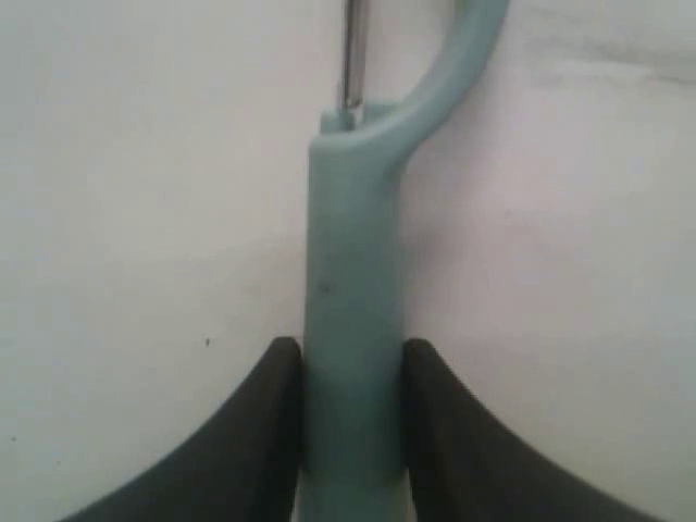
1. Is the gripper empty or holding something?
Holding something
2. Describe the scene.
Two dark gripper fingers are on either side of a pale teal handle, which has a curved arm and a thin metal rod at its far end. Behind it is a plain, whitish surface with a few small dark specks and a faint grey smudge at the upper right.
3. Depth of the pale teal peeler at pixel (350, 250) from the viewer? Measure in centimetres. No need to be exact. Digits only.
10
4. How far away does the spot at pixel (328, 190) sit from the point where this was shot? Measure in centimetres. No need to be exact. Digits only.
10
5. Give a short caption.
Gripper holding a pale teal utensil
